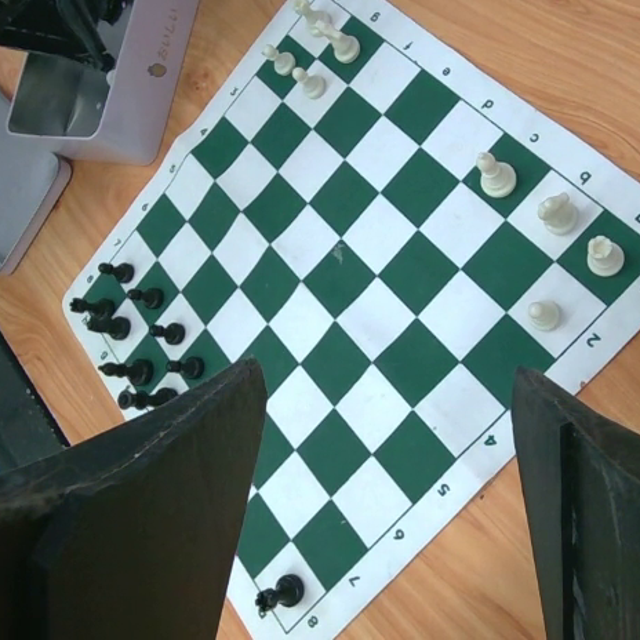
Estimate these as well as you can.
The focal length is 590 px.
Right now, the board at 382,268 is 209mm from the gripper tips.
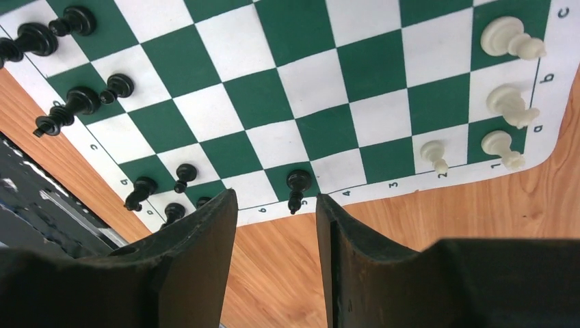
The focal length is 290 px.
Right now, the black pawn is 75mm from the gripper tips.
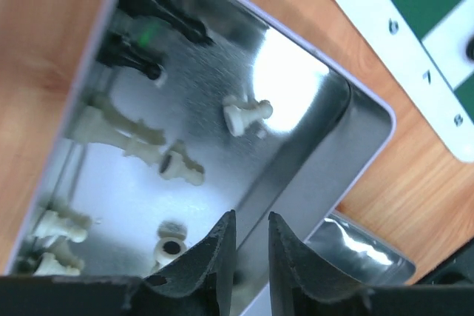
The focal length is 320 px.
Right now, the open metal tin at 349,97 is 86mm from the gripper tips.
